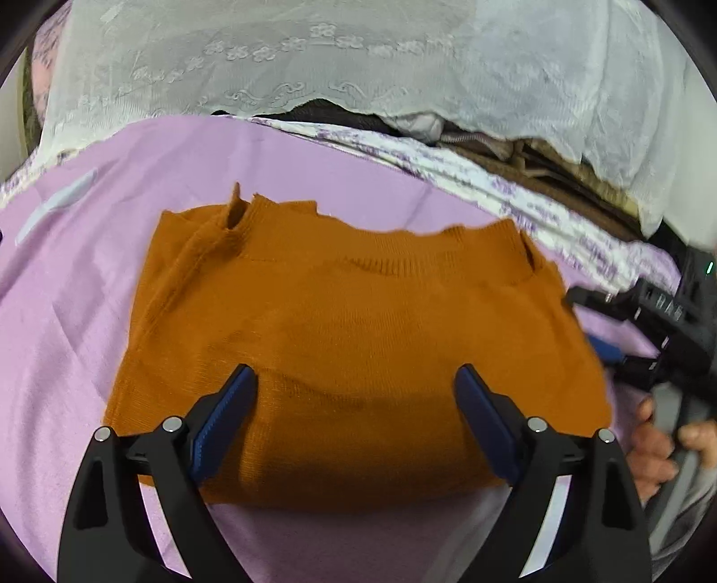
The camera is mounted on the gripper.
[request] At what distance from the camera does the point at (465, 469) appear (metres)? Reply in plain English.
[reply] The point at (465, 469) has a depth from the camera of 0.101 m.
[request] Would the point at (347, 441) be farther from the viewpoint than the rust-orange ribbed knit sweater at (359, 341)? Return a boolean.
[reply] False
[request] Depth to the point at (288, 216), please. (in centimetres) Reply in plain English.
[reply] The point at (288, 216) appears at a camera distance of 19.2 cm.
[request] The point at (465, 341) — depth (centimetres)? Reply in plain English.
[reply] From the lens, the point at (465, 341) is about 13.9 cm away.
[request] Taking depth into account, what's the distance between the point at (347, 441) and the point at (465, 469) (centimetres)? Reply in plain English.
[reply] The distance of the point at (347, 441) from the point at (465, 469) is about 5.7 cm.
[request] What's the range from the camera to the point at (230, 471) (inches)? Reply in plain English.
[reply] From where the picture was taken, the point at (230, 471) is about 3.5 in away.
